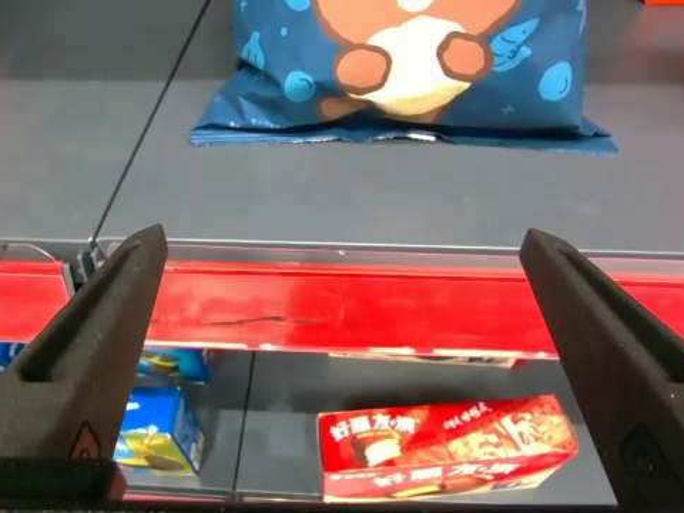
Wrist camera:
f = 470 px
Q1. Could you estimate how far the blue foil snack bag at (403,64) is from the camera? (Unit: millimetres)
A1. It's roughly 207 mm from the lens.

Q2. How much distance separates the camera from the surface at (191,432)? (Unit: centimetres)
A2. I'd say 49.3 cm.

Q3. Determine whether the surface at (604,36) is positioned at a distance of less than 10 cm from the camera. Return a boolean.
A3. false

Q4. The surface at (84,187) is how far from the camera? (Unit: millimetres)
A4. It's 221 mm away.

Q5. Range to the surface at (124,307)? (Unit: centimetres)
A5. Close to 9.1 cm.

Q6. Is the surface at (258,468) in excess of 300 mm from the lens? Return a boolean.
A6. true

